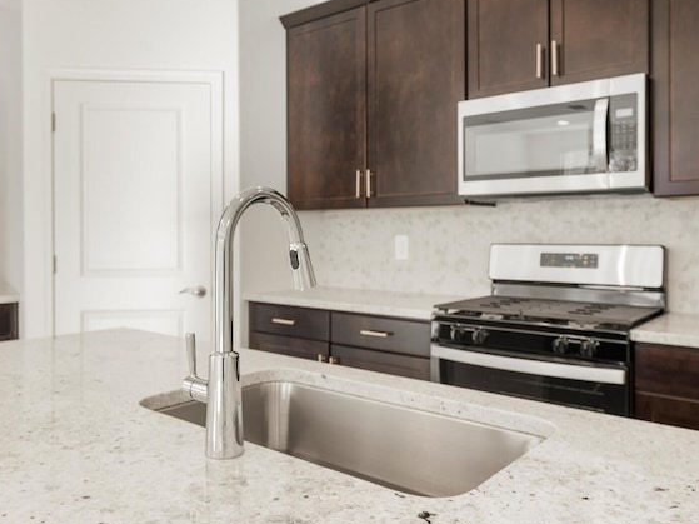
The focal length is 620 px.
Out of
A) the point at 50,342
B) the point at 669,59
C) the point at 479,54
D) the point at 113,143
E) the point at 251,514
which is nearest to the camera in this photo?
the point at 251,514

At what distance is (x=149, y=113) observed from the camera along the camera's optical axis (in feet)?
10.8

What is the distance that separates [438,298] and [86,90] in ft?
6.97

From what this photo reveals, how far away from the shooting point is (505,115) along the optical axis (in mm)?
2606

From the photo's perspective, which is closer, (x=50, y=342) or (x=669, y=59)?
(x=50, y=342)

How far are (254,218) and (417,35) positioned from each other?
127 cm

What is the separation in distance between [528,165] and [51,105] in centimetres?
240

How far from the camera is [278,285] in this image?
3.52 metres

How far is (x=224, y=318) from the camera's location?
2.77 feet

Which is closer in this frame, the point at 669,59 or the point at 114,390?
the point at 114,390

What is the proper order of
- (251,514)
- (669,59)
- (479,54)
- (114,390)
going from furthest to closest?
(479,54) > (669,59) > (114,390) > (251,514)

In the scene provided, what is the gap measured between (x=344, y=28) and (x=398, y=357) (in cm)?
173

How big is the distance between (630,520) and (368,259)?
9.55 feet

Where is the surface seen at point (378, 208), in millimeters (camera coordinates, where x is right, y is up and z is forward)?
(143, 269, 3102)

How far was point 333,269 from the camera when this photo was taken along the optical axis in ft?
12.2

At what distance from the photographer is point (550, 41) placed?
2517 millimetres

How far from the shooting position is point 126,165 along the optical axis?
128 inches

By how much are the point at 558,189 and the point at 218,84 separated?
6.16 ft

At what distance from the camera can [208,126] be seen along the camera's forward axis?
3327mm

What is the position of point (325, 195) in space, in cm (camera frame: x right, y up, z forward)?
(-13, 36, 331)

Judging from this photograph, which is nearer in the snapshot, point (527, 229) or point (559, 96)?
point (559, 96)

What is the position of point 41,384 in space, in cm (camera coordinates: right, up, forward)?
(-63, -25, 125)

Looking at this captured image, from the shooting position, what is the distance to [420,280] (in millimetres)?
3321
